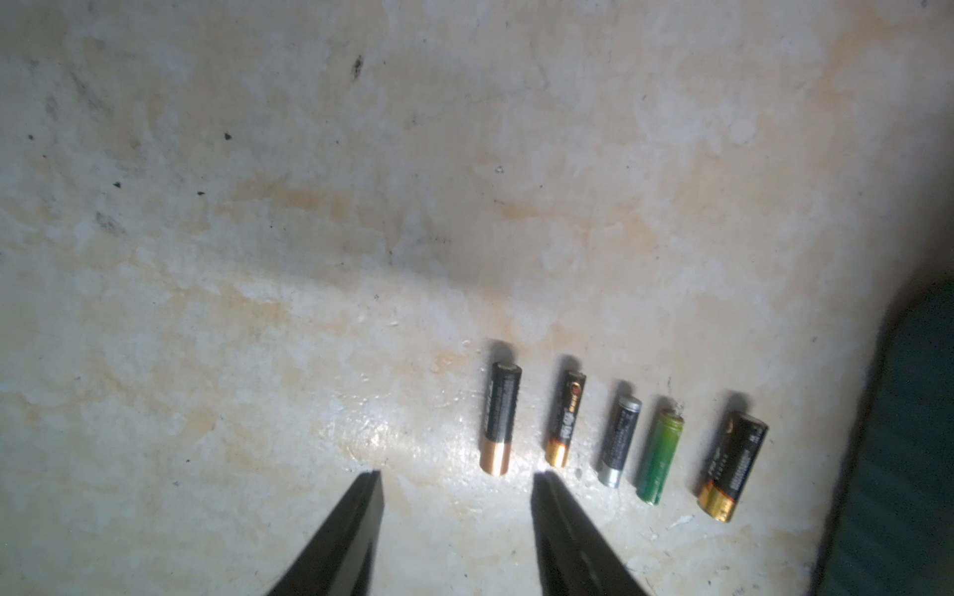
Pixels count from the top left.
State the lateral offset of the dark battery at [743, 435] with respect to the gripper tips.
Approximately 129 millimetres to the right.
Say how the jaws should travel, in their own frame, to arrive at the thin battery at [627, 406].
Go 75 millimetres to the right, 24 millimetres down and 55 millimetres forward.
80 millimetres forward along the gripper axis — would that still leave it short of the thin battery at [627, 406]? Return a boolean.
false
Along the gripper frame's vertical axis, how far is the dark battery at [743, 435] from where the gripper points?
Move the gripper 35 millimetres down.
